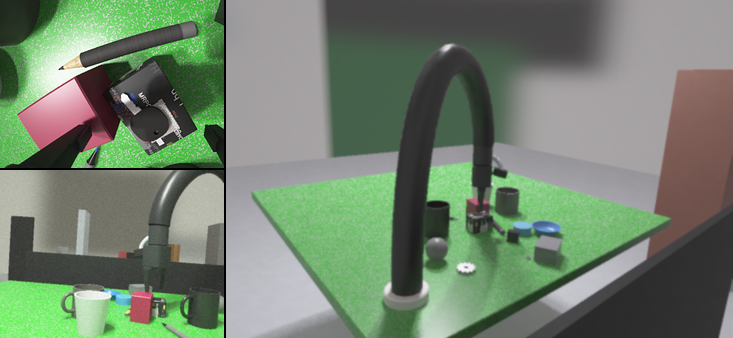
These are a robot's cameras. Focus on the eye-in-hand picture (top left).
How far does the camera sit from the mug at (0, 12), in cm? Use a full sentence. The range from the camera to the mug at (0, 12) is 11.6 cm.
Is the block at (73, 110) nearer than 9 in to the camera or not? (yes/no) Yes
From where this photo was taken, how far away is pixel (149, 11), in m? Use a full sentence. Pixel (149, 11) appears at a camera distance of 0.148 m.
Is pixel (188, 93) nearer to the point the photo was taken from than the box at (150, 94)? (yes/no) No
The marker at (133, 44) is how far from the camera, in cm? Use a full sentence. In this image, the depth of the marker at (133, 44) is roughly 14.4 cm.
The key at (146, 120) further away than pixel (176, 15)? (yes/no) No
